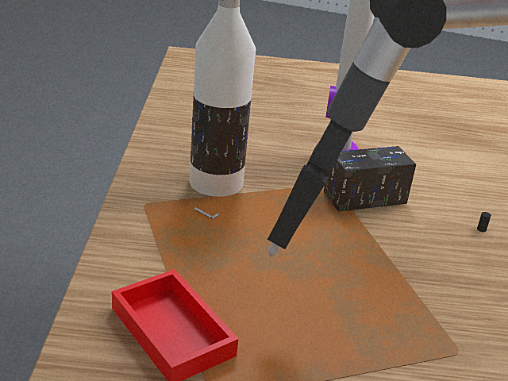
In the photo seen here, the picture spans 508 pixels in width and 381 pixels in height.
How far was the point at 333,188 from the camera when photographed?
1137 millimetres

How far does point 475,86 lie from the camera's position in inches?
63.93

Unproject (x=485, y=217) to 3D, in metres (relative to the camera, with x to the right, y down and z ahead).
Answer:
(0.356, 0.042, 1.106)

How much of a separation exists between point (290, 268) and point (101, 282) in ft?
0.842

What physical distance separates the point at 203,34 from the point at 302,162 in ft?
1.064

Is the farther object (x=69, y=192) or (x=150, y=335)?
(x=69, y=192)

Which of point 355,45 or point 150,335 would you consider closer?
point 150,335

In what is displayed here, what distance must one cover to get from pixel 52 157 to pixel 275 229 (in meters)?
1.949

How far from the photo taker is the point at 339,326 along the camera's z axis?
90.6 cm

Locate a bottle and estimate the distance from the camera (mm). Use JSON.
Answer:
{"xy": [221, 103], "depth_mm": 1051}

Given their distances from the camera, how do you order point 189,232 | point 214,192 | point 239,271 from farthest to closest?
1. point 214,192
2. point 189,232
3. point 239,271

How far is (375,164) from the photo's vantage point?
3.655ft

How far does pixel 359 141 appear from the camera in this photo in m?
1.343

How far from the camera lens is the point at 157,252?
1005 millimetres

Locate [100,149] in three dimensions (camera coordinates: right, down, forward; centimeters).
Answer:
(-57.4, -15.3, 268.8)

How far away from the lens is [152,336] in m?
0.822

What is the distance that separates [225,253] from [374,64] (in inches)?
15.87

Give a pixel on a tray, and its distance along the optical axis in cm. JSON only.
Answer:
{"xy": [174, 325], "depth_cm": 87.7}

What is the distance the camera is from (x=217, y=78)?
40.60 inches
